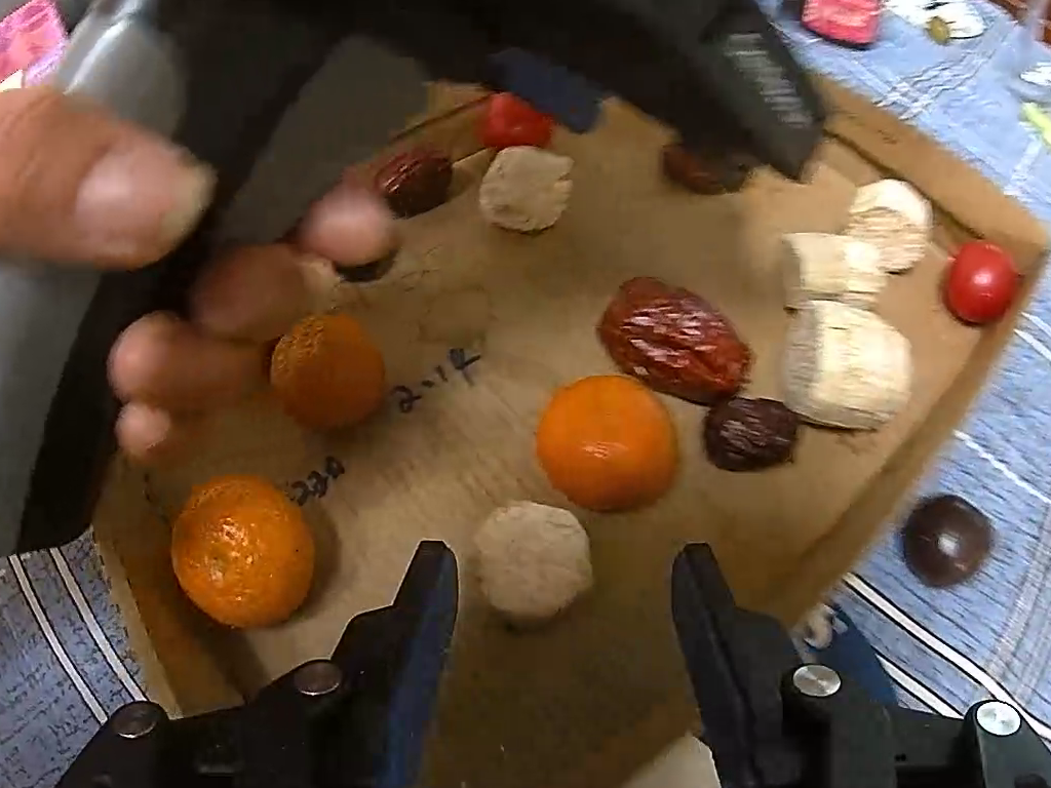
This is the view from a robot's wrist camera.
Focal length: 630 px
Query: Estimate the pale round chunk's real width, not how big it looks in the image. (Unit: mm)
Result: The span of the pale round chunk from edge to edge is 26mm.
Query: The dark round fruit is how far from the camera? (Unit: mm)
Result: Relative to the camera, the dark round fruit sits at a depth of 143mm.
